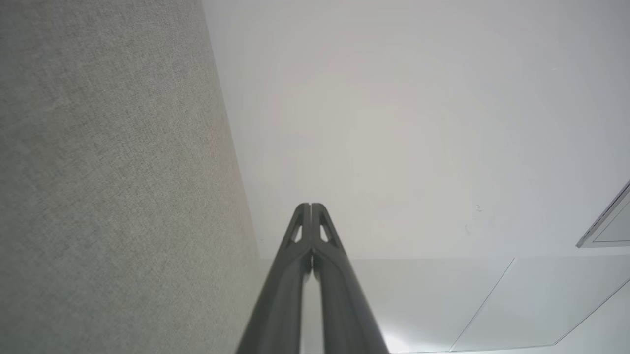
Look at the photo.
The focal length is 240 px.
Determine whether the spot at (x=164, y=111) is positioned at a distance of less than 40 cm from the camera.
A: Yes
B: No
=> A: Yes
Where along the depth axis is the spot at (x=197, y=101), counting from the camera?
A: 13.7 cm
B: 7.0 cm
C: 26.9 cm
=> C: 26.9 cm
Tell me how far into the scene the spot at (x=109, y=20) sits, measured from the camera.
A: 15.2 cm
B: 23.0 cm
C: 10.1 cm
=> A: 15.2 cm
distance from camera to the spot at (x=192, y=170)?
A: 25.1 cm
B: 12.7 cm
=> A: 25.1 cm
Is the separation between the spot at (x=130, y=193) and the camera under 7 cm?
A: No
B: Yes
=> A: No
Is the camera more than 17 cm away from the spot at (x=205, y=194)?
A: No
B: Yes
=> B: Yes
